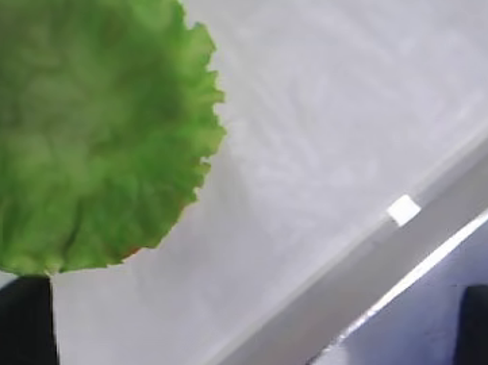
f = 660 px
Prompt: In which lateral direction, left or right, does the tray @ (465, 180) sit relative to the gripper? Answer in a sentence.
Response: To bring the tool in line with the tray @ (465, 180), nudge it right.

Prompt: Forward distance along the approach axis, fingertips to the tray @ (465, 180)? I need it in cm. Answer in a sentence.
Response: The forward offset of the tray @ (465, 180) from the gripper's fingertips along the approach axis is 14.4 cm.

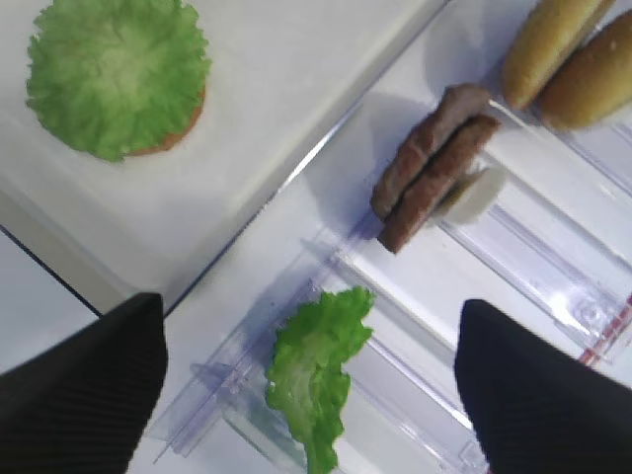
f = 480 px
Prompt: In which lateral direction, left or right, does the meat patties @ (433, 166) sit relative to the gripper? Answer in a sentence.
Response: To bring the tool in line with the meat patties @ (433, 166), nudge it right.

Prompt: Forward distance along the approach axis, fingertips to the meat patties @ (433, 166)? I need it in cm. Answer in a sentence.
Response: The forward offset of the meat patties @ (433, 166) from the gripper's fingertips along the approach axis is 11.6 cm.

